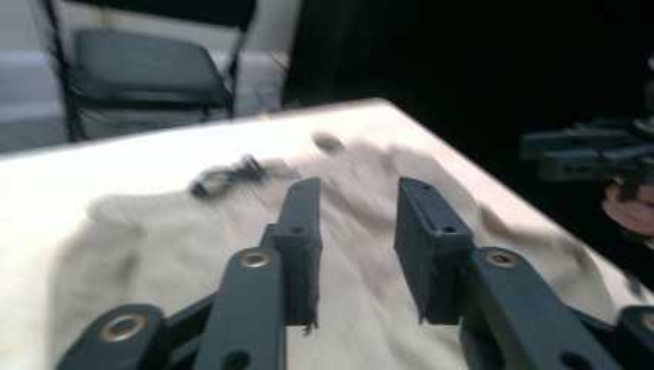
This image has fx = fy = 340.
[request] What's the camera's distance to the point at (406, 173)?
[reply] 20.2 inches
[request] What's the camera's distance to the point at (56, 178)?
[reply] 12.2 inches
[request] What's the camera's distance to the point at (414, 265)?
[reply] 3.4 inches
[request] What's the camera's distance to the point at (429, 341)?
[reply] 12.0 inches
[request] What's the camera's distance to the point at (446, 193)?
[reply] 20.1 inches
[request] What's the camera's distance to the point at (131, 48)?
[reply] 40.1 inches
